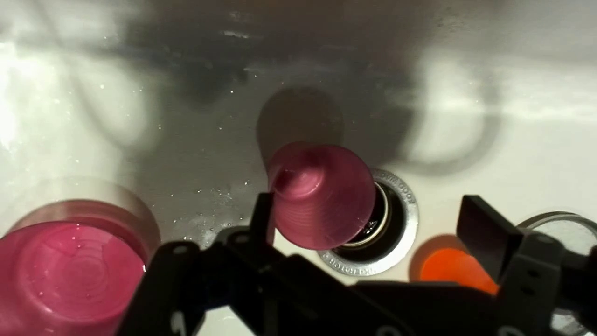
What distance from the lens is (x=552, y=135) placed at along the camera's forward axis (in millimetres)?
350

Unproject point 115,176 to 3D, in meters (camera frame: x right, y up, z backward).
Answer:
(-0.154, -0.006, -0.285)

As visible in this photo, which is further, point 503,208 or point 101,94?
point 503,208

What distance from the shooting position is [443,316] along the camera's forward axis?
0.274ft

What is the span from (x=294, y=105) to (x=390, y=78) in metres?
0.092

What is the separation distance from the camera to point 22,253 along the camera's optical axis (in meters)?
0.270

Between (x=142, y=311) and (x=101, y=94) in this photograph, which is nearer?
(x=142, y=311)

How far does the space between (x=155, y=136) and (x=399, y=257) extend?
0.848 ft

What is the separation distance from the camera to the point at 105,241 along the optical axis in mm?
287

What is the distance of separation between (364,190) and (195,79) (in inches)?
6.48

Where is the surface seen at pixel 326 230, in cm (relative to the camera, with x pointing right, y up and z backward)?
(1.8, -4.4, -24.5)

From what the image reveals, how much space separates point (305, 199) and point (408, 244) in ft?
0.403

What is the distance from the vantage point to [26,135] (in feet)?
0.873

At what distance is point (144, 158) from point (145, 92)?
0.179ft

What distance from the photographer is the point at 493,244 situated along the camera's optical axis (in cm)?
13.1

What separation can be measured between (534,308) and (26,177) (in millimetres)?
333

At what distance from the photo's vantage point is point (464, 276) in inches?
12.36

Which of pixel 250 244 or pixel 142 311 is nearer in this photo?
pixel 142 311

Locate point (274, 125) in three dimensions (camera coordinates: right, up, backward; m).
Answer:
(-0.023, 0.039, -0.302)

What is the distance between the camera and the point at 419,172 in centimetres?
33.6

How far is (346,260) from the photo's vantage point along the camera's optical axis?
0.341 meters

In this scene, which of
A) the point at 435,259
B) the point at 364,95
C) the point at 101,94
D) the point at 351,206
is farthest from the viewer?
the point at 435,259

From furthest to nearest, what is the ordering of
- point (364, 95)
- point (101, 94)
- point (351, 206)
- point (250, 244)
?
point (364, 95) > point (101, 94) > point (351, 206) > point (250, 244)
